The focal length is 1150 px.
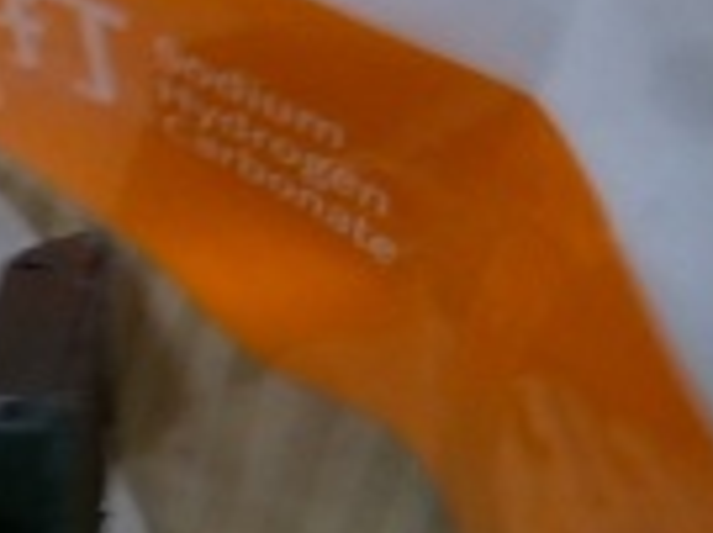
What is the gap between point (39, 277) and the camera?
8.8 centimetres

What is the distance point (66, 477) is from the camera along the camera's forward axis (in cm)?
7.0

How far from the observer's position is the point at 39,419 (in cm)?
7.0

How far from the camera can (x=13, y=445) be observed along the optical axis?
6.9 centimetres
